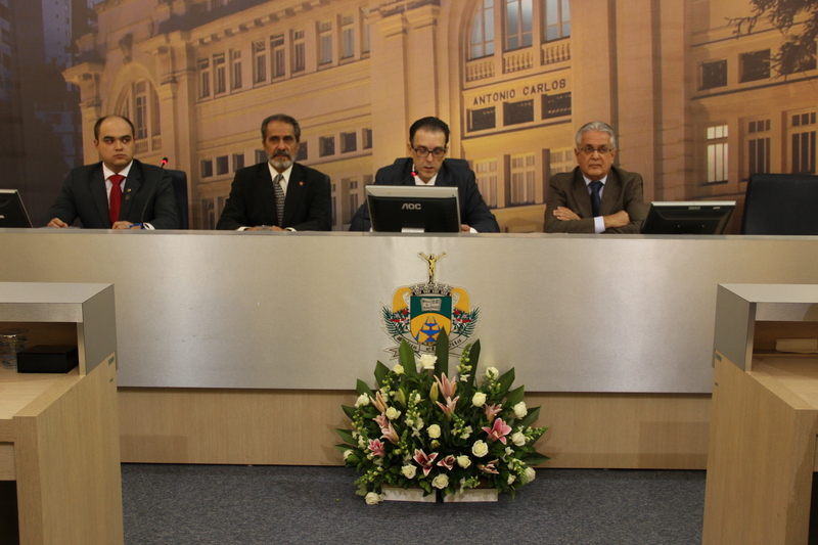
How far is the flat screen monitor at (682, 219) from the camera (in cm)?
241.0
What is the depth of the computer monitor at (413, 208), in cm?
232.8
